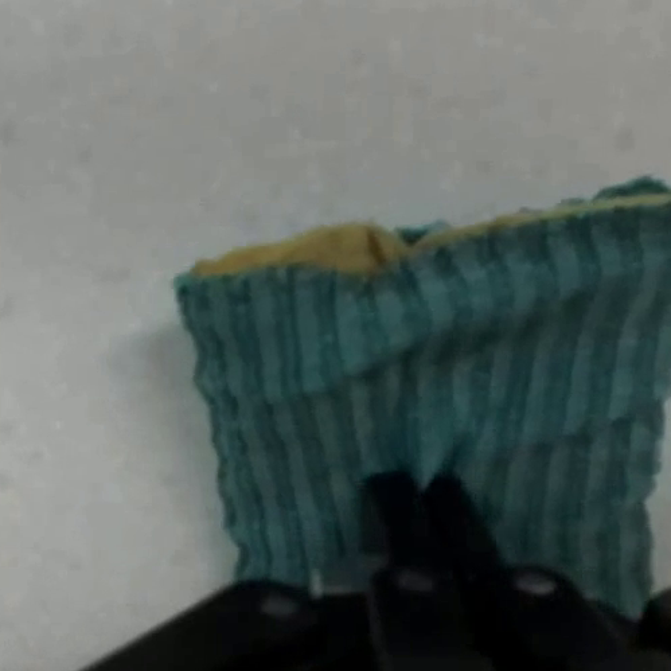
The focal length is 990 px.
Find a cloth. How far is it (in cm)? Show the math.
Pixel: (432, 350)
Edges: (197, 358), (666, 397)
Span in pixels = √((666 − 197)² + (397 − 358)²) = 471 px
Real span ≈ 7.7 cm
Distance = focal length × real span ÷ span in pixels = 990 × 7.7 ÷ 471 = 16.2 cm
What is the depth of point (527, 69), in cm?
16.2
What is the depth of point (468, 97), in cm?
16.4
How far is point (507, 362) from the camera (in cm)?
15.7
